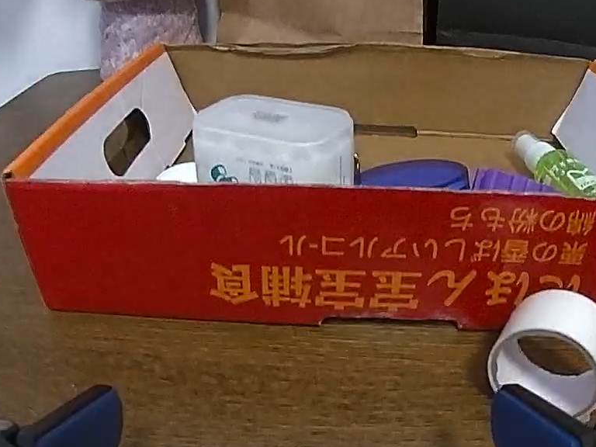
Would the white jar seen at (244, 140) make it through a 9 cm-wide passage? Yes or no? yes
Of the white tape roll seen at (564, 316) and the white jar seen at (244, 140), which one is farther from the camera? white jar
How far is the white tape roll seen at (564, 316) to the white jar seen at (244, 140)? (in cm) 13.6
